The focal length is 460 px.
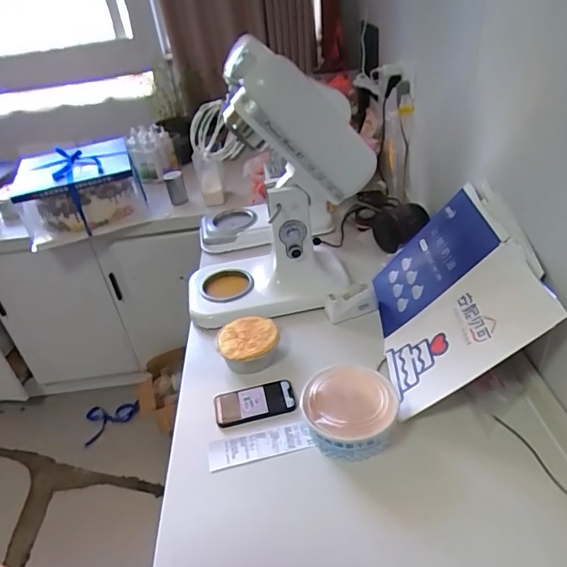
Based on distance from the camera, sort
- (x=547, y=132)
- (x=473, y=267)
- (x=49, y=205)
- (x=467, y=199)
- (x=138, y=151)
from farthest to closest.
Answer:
(x=138, y=151), (x=49, y=205), (x=467, y=199), (x=473, y=267), (x=547, y=132)

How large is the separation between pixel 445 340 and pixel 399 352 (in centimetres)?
10.7

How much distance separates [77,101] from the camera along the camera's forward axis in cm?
208.3

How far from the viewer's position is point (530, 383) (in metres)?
0.81

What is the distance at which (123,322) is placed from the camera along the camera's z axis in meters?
1.81

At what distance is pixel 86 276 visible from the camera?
163.2cm

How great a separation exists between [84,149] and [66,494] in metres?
1.21

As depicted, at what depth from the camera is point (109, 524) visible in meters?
1.57

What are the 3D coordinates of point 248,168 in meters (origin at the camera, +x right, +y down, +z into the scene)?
(-0.121, -0.402, 1.619)

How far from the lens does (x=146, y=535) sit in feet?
4.99

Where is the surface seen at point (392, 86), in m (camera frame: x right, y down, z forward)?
(0.325, -0.585, 1.373)

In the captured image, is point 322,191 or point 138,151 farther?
point 138,151

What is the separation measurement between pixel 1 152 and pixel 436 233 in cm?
191.1

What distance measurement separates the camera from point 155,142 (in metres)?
1.72

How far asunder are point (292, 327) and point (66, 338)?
3.815 ft

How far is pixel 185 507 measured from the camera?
29.59 inches

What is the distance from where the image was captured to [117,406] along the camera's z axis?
191.0 centimetres

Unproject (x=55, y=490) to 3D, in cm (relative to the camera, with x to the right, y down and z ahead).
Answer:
(-81.9, 74.3, 166.2)

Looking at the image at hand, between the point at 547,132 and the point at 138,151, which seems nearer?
the point at 547,132

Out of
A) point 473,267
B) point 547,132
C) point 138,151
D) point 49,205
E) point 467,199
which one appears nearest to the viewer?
point 547,132

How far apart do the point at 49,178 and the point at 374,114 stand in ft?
3.71

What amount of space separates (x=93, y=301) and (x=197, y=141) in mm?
742

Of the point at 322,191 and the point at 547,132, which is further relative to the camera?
the point at 322,191
